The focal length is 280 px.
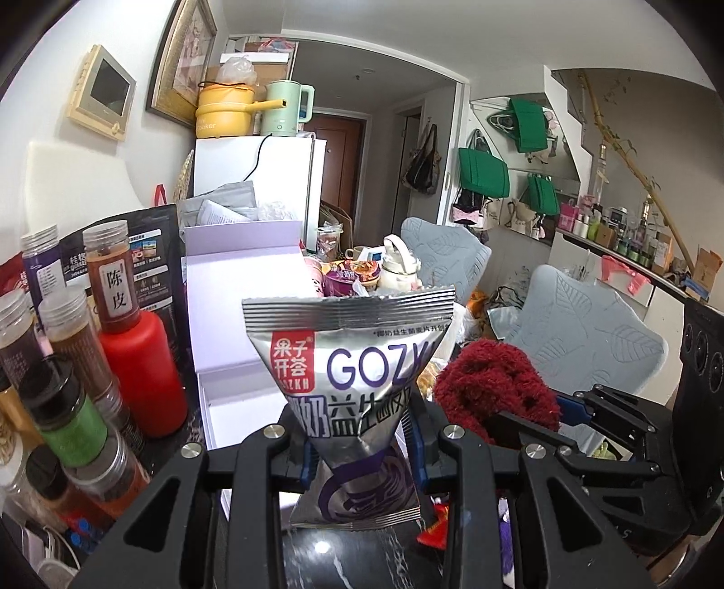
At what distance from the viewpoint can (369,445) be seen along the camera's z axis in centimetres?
7.3

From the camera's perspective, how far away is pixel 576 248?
4.202ft

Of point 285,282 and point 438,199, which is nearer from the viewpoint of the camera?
point 285,282

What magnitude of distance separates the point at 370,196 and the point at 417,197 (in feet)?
4.39

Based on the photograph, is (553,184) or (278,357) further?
(553,184)

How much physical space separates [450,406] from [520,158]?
2626 mm

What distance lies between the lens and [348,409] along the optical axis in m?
0.07

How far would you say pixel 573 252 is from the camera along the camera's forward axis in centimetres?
130.0

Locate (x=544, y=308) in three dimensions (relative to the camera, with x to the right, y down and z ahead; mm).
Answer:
(482, 4, 612)

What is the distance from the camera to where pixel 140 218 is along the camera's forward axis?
285mm

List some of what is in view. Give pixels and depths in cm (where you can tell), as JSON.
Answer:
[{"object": "open lilac box", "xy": [235, 335], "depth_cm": 38.1}, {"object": "dark table", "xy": [362, 562]}, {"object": "red bottle", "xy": [145, 376], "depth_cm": 24.0}, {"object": "spice jars", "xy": [68, 408]}, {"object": "silver snack bag", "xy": [358, 376], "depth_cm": 7.6}]

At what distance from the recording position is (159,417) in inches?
10.40

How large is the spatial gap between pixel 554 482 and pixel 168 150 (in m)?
1.09

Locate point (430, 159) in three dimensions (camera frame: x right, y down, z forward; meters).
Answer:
(0.583, -1.229, 2.039)

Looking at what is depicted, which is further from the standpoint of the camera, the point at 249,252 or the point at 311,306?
the point at 249,252

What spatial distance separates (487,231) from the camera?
207.1 centimetres

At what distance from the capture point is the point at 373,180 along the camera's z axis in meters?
3.40

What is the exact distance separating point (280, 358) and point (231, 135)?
3.482ft
